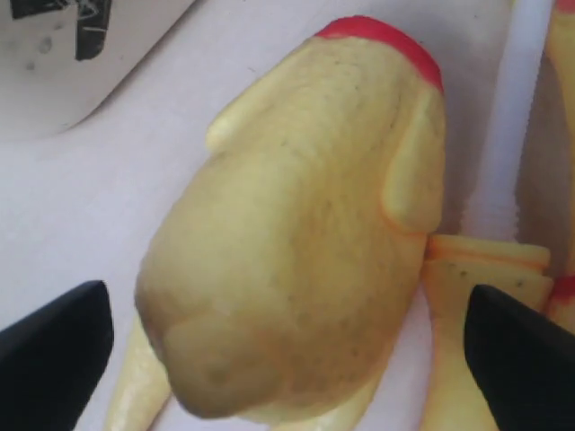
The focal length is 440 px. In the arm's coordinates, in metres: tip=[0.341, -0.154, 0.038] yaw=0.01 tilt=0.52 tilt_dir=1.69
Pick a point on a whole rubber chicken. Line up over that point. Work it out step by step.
Whole rubber chicken: at (278, 278)
Spot straight below the gripper: (292, 313)
Error right in the picture ≈ -0.002 m
Error up in the picture ≈ 0.010 m
Picture right, in the arm's axes = (cos(yaw), sin(yaw)) = (cos(0.01), sin(0.01)) = (1.000, 0.010)
Picture up, in the arm's axes = (-sin(yaw), cos(yaw)) = (-0.010, 1.000)
Move = error right × picture right + error up × picture up = -0.002 × (1.000, 0.010) + 0.010 × (-0.010, 1.000) = (-0.002, 0.010) m
Goal = tip + move = (0.341, -0.154) + (-0.002, 0.010) = (0.339, -0.144) m
Length of the move = √((-0.002)² + 0.010²) = 0.010 m
Lined up before the move (within 0.02 m)? 0.010 < 0.02, so yes
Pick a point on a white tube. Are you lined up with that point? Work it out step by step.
White tube: at (490, 213)
Spot straight below the gripper: (292, 313)
Error right in the picture ≈ 0.064 m
Error up in the picture ≈ 0.030 m
Picture right, in the arm's axes = (cos(yaw), sin(yaw)) = (cos(0.01), sin(0.01)) = (1.000, 0.010)
Picture up, in the arm's axes = (-sin(yaw), cos(yaw)) = (-0.010, 1.000)
Move = error right × picture right + error up × picture up = 0.064 × (1.000, 0.010) + 0.030 × (-0.010, 1.000) = (0.064, 0.031) m
Goal = tip + move = (0.341, -0.154) + (0.064, 0.031) = (0.405, -0.123) m
Length of the move = √(0.064² + 0.031²) = 0.071 m
Lined up (within 0.02 m)? 0.071 ≥ 0.02, so no
